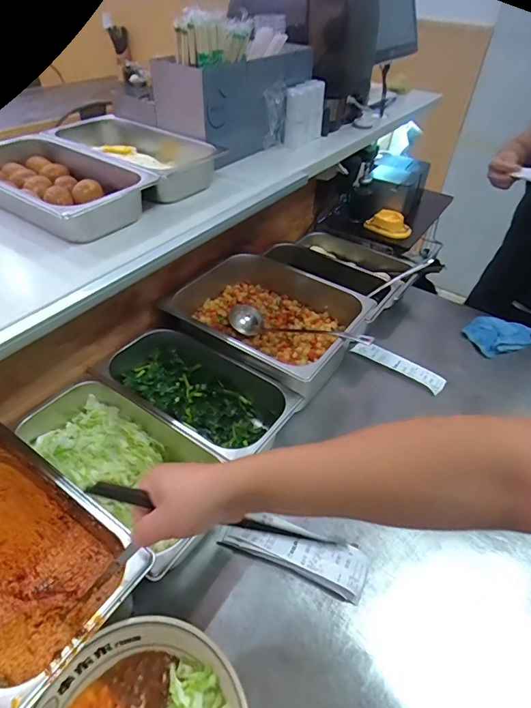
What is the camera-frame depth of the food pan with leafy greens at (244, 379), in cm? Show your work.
Edge pixels: (128, 343), (273, 443)
True span parallel to the image plane ≈ 30.2 cm
Span in the image = √((273 - 128)² + (443 - 343)²) = 176 px
Focal length ≈ 430 px
Distance = focal length · true span / span in the image = 430 · 30.2 / 176 = 73.8 cm
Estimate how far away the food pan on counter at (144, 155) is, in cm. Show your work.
Edge pixels: (46, 133), (211, 180)
True span parallel to the image plane ≈ 30.7 cm
Span in the image = √((211 - 46)² + (180 - 133)²) = 172 px
Distance = focal length · true span / span in the image = 430 · 30.7 / 172 = 76.8 cm
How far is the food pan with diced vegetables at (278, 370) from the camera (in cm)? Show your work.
Edge pixels: (188, 282), (336, 370)
True span parallel to the image plane ≈ 33.7 cm
Span in the image = √((336 - 188)² + (370 - 282)²) = 172 px
Distance = focal length · true span / span in the image = 430 · 33.7 / 172 = 84.3 cm
